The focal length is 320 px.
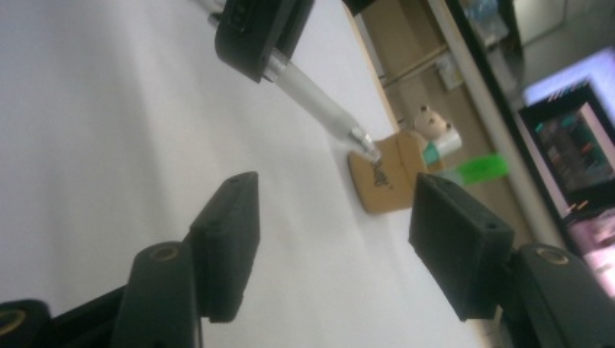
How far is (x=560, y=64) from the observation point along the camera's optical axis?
10.736 feet

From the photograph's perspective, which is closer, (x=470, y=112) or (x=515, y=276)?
(x=515, y=276)

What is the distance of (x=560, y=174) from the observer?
140.3 cm

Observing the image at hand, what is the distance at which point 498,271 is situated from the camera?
0.070m

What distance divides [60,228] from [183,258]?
10.4 cm

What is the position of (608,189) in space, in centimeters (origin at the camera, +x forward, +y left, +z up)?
(130.8, -125.7, -6.3)

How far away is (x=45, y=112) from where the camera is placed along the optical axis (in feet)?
0.464

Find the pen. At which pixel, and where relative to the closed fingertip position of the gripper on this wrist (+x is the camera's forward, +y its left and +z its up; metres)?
[324,109], offset (0.022, 0.002, 0.034)

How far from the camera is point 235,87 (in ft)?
0.811

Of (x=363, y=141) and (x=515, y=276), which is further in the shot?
(x=363, y=141)

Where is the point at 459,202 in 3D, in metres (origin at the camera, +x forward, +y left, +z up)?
(0.079, -0.038, -0.007)

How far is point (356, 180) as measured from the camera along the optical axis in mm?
324

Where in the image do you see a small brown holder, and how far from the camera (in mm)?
(385, 177), 304 mm

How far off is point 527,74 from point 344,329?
4249 millimetres

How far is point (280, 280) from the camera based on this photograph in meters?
0.207

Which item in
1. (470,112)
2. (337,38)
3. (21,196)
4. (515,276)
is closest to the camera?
(515,276)

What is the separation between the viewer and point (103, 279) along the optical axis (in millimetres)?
134

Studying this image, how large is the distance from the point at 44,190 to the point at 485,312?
16.4cm

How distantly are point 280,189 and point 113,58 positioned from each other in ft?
0.441
